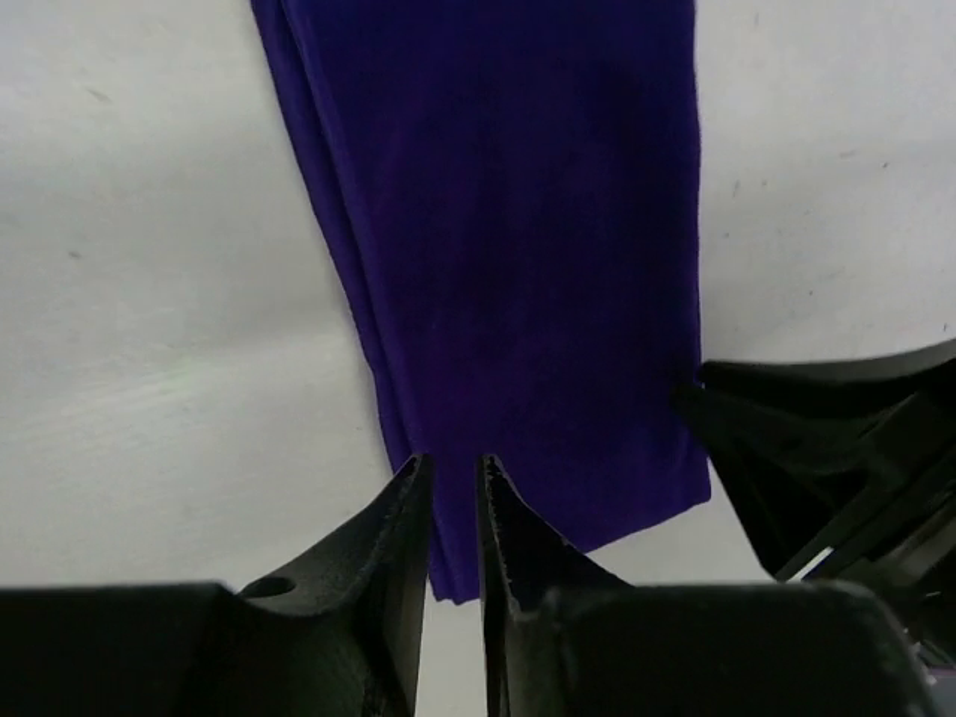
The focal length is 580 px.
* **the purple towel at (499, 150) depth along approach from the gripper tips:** 12 cm
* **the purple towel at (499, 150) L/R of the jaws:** Right
